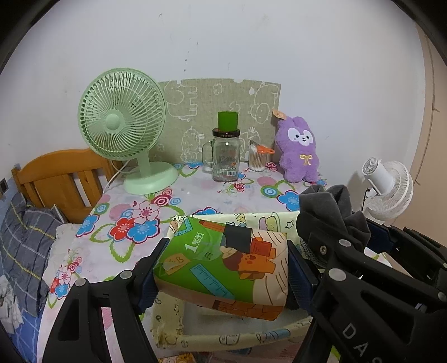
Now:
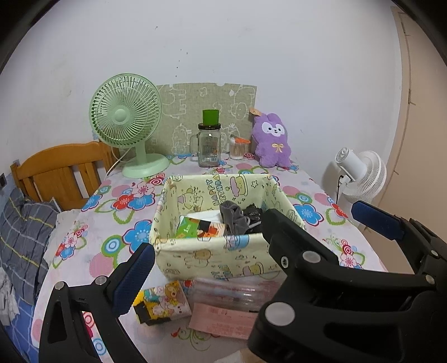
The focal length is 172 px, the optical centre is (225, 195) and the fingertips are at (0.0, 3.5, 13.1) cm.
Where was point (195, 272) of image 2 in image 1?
[211, 349]
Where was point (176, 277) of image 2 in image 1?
[187, 350]
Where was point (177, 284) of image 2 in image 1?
[190, 357]
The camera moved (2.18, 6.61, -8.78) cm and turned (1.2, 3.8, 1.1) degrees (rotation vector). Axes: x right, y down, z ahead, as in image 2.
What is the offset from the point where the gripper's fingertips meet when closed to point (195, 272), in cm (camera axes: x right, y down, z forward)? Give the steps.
In image 1: (211, 349)
Lens distortion: too large to triangulate
Estimated depth ≈ 21.6 cm
Right of the camera ≈ -4.1 cm
Down from the camera ≈ 10.6 cm
From the fingertips = (right, down, depth) - fingertips = (-4.1, 10.6, 21.6) - (0.0, 3.5, 13.1) = (-4.1, 7.1, 8.5) cm
If I closed now, would that point be between the fingertips? no
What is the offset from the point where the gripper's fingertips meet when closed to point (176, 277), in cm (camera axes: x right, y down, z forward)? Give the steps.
In image 1: (187, 350)
Lens distortion: too large to triangulate
Estimated depth ≈ 22.0 cm
Right of the camera ≈ -7.0 cm
Down from the camera ≈ 11.9 cm
From the fingertips = (right, down, depth) - fingertips = (-7.0, 11.9, 22.0) - (0.0, 3.5, 13.1) = (-7.0, 8.4, 8.9) cm
If I closed now, would that point be between the fingertips? no
